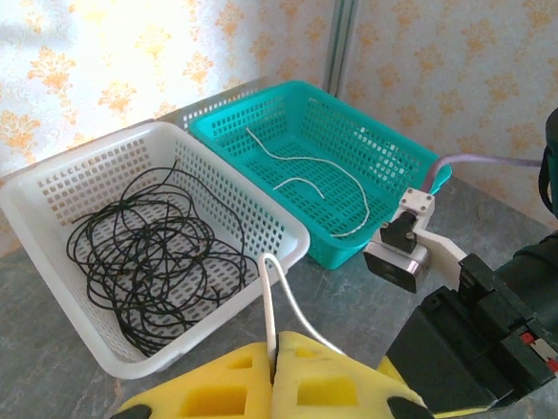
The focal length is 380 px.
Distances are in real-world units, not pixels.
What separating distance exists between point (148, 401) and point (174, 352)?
0.31 meters

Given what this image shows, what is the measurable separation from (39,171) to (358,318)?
0.48m

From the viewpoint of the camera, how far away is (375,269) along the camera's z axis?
278 millimetres

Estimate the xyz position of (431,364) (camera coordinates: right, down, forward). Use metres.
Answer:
(0.083, 0.085, 0.203)

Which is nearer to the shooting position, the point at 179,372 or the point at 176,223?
the point at 179,372

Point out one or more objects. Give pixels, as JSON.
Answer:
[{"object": "white cable", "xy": [268, 317]}]

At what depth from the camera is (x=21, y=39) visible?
43.2cm

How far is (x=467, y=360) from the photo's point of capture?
199 millimetres

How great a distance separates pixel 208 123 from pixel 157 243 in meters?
0.22

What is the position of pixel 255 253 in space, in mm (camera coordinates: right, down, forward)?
(-33, 62, 536)

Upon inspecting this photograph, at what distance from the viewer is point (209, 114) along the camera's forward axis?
2.058 ft

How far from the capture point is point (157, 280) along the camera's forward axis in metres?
0.51

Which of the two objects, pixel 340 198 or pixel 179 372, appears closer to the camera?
pixel 179 372

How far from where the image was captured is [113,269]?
0.51 meters

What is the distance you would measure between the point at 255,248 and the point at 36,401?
309 millimetres

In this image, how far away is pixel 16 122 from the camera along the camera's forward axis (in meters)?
0.47

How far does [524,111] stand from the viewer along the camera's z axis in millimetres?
636

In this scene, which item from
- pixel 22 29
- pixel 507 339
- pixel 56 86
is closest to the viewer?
pixel 507 339
